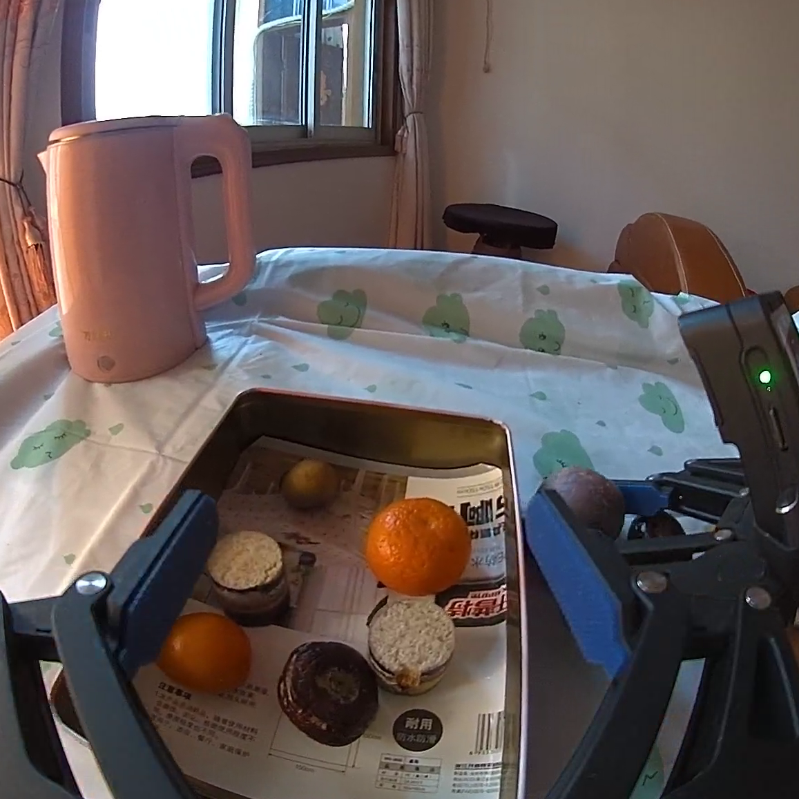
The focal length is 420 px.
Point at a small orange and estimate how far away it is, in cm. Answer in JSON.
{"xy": [418, 541], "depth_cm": 16.2}
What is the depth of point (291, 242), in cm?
160.8
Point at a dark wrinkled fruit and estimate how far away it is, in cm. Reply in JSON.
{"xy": [326, 688], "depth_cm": 11.6}
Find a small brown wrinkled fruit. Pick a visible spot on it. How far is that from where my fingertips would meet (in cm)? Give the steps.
Where the fingertips would meet: at (370, 489), depth ≈ 13.1 cm
Small brown wrinkled fruit: at (311, 485), depth ≈ 20.6 cm
Ahead = object depth − fingertip depth = 20.6 − 13.1 = 7.5 cm
Right of the fingertips ≈ -2.9 cm
Down from the fingertips ≈ 1.8 cm
Total distance = √(ahead² + right² + down²) = √(7.5² + (-2.9)² + 1.8²) = 8.2 cm
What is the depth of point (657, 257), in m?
1.254
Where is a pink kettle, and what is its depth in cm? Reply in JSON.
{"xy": [131, 298], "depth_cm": 29.3}
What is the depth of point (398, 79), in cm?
187.8
